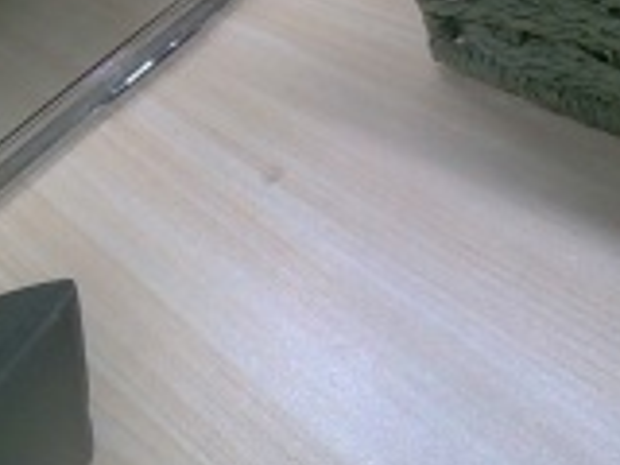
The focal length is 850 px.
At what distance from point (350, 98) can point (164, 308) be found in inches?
2.91

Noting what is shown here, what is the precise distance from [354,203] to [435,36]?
4.9 cm

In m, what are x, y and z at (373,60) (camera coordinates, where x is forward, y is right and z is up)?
(0.232, 0.018, 0.047)

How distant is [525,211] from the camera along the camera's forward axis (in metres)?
0.180

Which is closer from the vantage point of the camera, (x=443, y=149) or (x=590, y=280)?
(x=590, y=280)

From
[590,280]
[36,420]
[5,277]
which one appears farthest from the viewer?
[5,277]

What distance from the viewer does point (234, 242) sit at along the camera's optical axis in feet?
0.680

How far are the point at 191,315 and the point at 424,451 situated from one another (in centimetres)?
6.8

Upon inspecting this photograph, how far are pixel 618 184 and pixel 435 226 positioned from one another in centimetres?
4.0

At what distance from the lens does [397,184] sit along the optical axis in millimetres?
199

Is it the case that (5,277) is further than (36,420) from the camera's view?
Yes

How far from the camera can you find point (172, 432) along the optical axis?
0.178 meters

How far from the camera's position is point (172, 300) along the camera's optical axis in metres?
0.202

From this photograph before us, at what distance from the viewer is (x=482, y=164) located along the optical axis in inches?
7.60

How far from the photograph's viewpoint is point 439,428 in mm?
155

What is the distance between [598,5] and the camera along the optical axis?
161 mm

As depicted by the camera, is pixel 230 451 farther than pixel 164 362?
No

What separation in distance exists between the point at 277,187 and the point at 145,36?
0.093 meters

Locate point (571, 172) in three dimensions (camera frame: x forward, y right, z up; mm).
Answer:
(182, 58, 13)

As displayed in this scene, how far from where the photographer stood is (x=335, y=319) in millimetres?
180

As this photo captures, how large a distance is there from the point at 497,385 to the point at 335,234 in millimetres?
57

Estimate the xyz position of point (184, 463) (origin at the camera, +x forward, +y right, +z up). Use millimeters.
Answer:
(172, -25, -47)

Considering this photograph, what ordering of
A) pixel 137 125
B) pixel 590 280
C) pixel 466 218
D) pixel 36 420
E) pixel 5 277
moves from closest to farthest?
pixel 36 420
pixel 590 280
pixel 466 218
pixel 5 277
pixel 137 125
